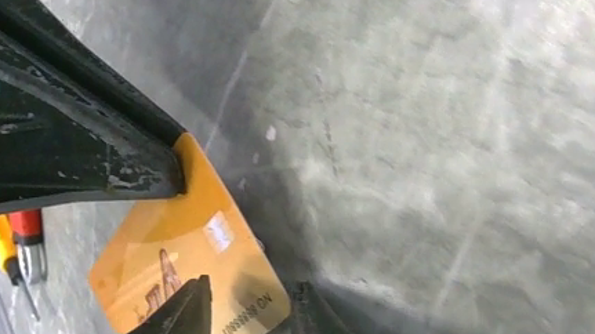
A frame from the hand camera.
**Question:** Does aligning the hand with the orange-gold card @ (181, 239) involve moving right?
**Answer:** nope

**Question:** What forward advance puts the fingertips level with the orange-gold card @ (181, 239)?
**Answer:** 22mm

